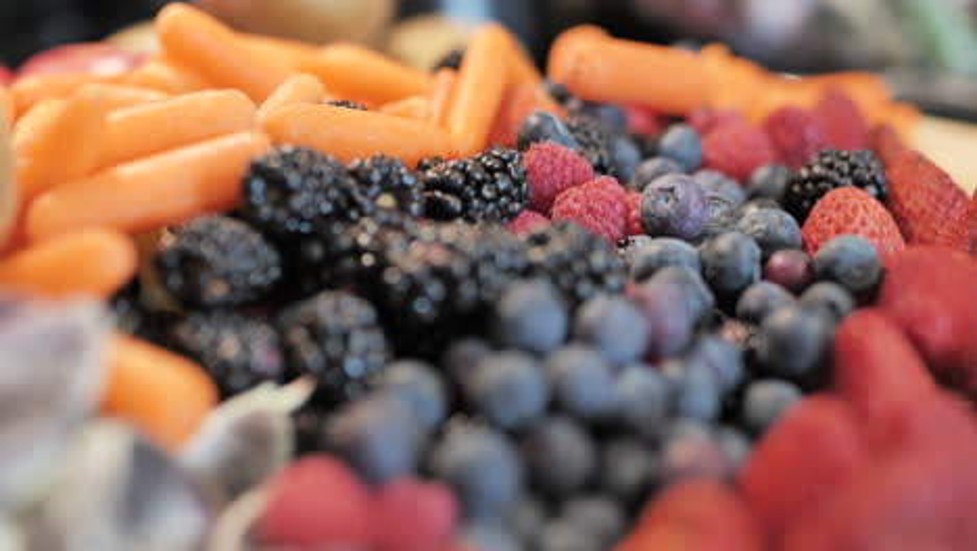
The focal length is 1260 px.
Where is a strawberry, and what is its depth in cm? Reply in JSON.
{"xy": [802, 460], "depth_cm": 21.0}
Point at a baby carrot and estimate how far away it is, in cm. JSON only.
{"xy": [149, 188], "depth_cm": 23.7}
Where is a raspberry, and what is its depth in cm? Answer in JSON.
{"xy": [852, 222], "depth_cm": 27.4}
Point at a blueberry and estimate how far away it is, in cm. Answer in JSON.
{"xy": [479, 468], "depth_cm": 20.9}
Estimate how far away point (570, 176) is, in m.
0.289
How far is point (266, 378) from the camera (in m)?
0.229
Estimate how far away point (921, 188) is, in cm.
29.6
